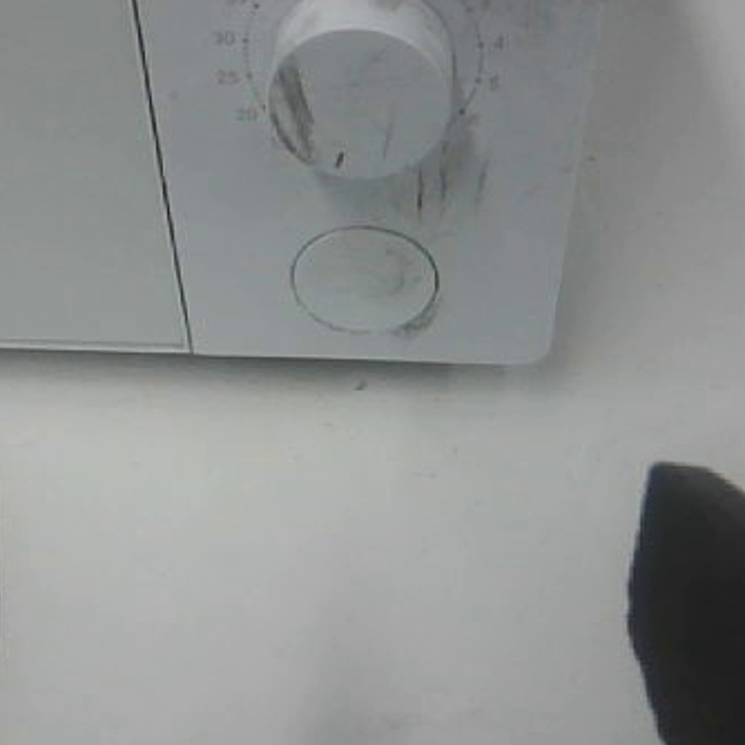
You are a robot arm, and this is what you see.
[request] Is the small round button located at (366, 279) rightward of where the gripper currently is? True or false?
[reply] True
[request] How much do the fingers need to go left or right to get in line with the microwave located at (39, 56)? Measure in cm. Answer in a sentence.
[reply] Compared with the fingertips, the microwave located at (39, 56) sits off to the side by 5.6cm to the left.
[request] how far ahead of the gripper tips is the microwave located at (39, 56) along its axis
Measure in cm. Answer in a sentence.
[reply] Along the tool axis, the microwave located at (39, 56) sits beyond the tool tip by 13.7cm.
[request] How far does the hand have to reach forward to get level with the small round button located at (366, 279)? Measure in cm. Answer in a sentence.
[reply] The axial distance from the jaws to the small round button located at (366, 279) is 14.9cm.
